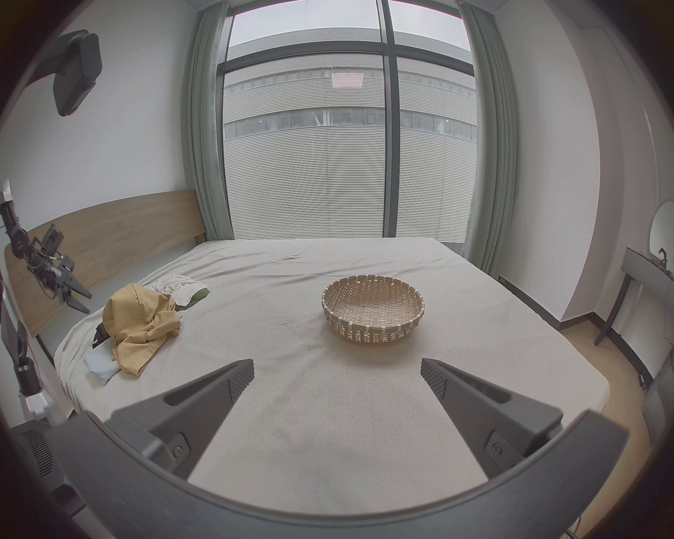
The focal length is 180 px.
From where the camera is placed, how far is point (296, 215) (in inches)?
57.63

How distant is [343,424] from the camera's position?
251mm

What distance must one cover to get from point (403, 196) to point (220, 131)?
5.356 ft

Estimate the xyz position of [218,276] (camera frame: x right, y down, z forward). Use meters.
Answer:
(-0.571, 0.029, 0.789)

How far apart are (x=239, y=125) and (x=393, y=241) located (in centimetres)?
158.9

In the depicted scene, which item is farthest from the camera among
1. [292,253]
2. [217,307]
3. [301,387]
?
[292,253]

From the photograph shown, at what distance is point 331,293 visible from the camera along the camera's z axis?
54.2cm

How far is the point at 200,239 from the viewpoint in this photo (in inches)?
54.64

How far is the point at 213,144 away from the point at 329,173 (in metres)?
0.970

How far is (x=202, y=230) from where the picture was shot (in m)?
1.356

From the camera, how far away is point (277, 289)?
26.67 inches

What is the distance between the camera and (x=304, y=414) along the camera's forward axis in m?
0.269

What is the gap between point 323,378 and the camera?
339 mm

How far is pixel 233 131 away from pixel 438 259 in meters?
1.842

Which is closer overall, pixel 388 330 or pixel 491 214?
pixel 388 330

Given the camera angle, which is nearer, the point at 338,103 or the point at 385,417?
the point at 385,417

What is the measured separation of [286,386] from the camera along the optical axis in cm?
32.4

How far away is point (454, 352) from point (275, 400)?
0.408 metres

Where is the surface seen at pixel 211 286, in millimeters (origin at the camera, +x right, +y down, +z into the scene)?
(-544, 72, 701)

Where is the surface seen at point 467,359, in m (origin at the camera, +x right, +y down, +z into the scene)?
(0.304, 0.207, 0.339)

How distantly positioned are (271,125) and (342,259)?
4.124ft

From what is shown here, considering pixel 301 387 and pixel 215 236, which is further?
pixel 215 236

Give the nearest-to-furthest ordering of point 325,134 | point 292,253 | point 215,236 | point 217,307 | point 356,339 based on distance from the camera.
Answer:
point 356,339 → point 217,307 → point 292,253 → point 325,134 → point 215,236
